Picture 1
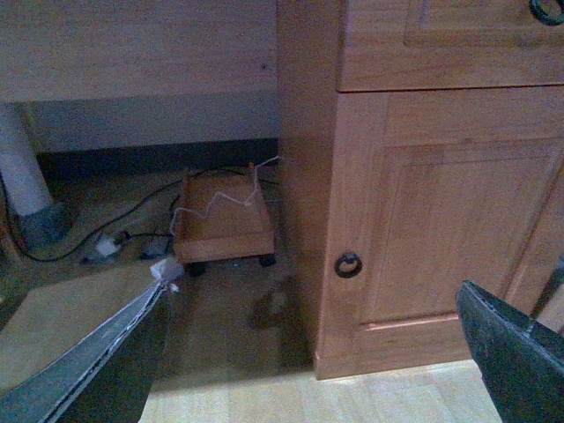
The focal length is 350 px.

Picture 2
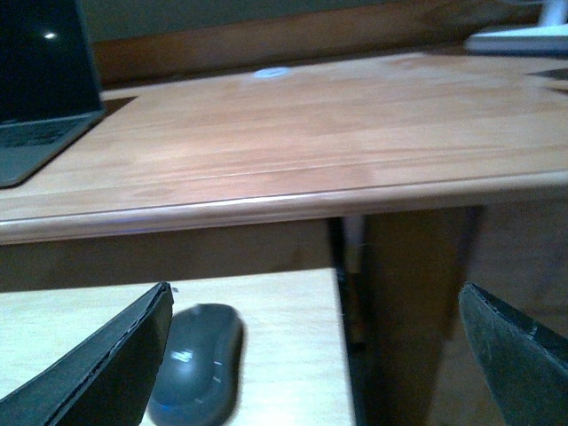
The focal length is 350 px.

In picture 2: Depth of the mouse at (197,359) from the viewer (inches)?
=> 8.6
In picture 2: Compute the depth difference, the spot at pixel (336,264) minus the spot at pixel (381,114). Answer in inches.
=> -3.8
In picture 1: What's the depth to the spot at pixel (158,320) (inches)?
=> 3.6
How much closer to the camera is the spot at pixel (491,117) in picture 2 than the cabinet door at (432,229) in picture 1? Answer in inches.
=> 4.8
